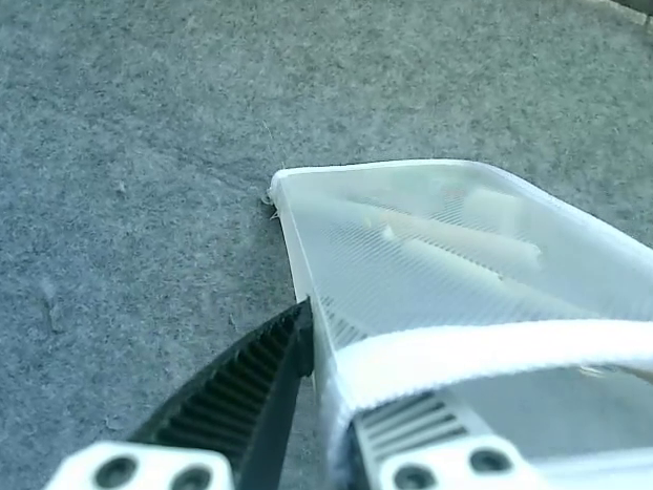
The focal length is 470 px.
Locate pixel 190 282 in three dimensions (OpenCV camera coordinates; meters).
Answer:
(-0.077, 0.021, 0.269)

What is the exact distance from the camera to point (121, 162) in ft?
0.905

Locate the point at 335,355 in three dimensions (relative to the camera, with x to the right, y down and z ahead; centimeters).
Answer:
(0.2, 2.4, 10.2)

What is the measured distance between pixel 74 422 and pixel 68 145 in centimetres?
15.4

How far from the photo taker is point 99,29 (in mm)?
286

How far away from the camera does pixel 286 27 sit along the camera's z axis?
0.293 metres

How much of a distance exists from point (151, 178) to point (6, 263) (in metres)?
0.091

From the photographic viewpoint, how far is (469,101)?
0.292 meters

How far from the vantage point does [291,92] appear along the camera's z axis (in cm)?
28.7

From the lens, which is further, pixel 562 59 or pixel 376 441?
pixel 562 59

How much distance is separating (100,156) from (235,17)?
117 millimetres

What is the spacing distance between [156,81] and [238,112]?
0.052 meters

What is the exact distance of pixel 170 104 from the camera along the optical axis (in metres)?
0.282

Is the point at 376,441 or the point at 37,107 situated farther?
the point at 37,107

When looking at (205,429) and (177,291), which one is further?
(177,291)

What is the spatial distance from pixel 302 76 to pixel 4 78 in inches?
6.86

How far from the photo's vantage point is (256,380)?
10.2cm

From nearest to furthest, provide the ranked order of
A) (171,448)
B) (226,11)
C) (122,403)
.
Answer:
(171,448) < (122,403) < (226,11)

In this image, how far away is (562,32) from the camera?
30.1 centimetres

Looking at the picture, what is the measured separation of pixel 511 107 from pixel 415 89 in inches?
2.39

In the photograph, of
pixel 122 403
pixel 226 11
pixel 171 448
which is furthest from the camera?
pixel 226 11

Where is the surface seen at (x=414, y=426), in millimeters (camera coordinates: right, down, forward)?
(16, 32, 84)

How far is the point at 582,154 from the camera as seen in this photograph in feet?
0.952
